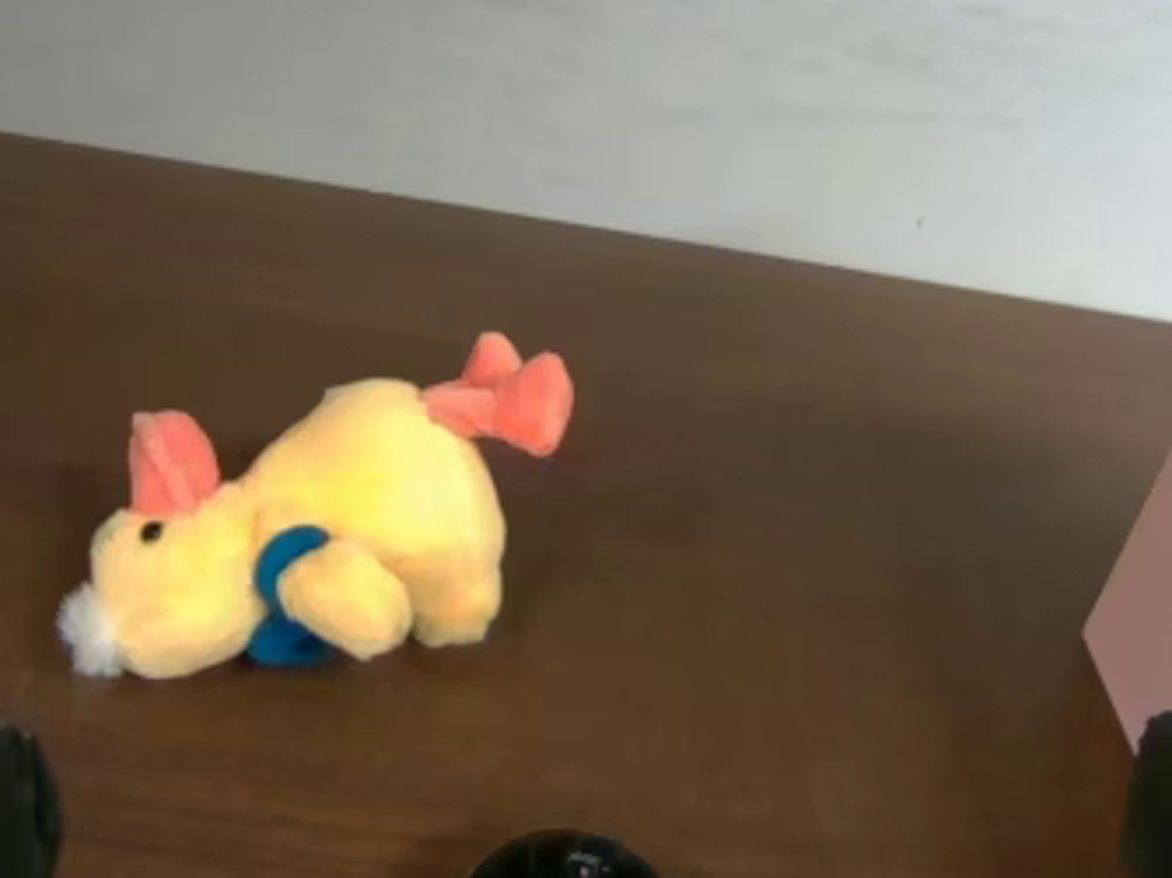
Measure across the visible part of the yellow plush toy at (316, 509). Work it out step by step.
Real size ≈ 6.6 cm
Endpoints: (297, 425), (349, 653)
Apparent size = √((349 - 297)² + (653 - 425)²) = 234 px
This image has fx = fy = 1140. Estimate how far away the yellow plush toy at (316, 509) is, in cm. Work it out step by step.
Depth = focal length · real size / apparent size = 1140 · 6.6 / 234 = 32.2 cm
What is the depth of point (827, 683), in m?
0.346
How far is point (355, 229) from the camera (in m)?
0.573
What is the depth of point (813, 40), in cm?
56.0
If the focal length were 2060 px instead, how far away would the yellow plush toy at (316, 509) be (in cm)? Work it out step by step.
Depth = focal length · real size / apparent size = 2060 · 6.6 / 234 = 58.1 cm
